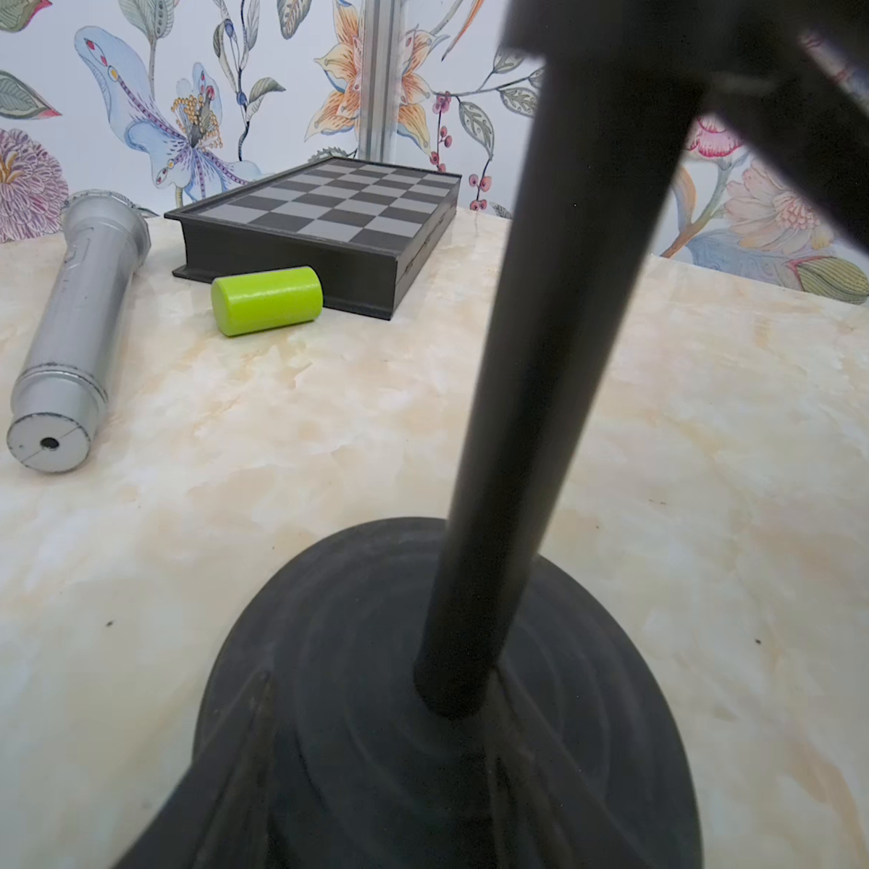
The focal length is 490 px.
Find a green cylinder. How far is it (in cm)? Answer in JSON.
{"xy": [267, 300], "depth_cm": 27.0}
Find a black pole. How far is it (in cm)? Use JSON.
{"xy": [615, 116], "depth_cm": 4.1}
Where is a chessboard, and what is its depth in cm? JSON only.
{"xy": [354, 219], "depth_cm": 35.9}
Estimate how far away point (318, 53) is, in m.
0.592
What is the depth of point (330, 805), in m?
0.085
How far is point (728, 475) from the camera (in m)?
0.217
